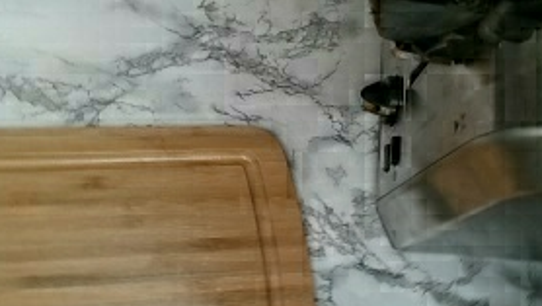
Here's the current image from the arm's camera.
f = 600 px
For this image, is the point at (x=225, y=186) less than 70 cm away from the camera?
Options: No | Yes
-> Yes
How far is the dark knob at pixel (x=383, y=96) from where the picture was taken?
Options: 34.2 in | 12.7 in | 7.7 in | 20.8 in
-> 12.7 in
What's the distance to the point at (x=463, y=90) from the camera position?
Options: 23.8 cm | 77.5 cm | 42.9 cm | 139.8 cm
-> 23.8 cm
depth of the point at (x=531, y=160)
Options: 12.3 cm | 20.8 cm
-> 20.8 cm
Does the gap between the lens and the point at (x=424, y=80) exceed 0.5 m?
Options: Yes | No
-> No
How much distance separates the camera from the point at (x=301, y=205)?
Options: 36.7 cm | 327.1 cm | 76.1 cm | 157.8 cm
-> 36.7 cm
